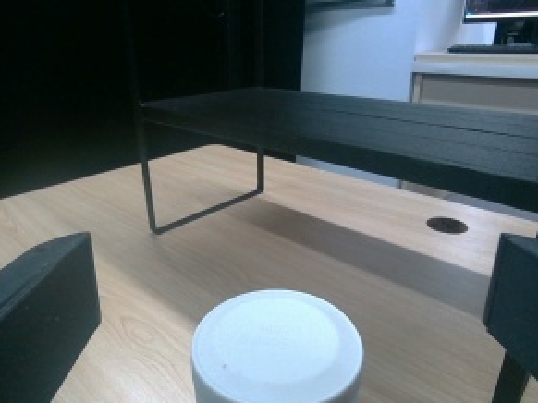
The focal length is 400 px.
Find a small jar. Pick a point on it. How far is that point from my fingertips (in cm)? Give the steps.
Where the fingertips would meet: pixel (286, 241), depth: about 11.2 cm
Small jar: pixel (276, 365), depth: about 12.3 cm
Ahead = object depth - fingertip depth = 12.3 - 11.2 = 1.1 cm
Right of the fingertips: about -0.2 cm
Down from the fingertips: about 3.8 cm
Total distance = sqrt(ahead^2 + right^2 + down^2) = sqrt(1.1^2 + (-0.2)^2 + 3.8^2) = 4.0 cm
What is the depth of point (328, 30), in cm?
178.2
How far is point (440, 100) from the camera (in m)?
1.546
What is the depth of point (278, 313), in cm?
14.4
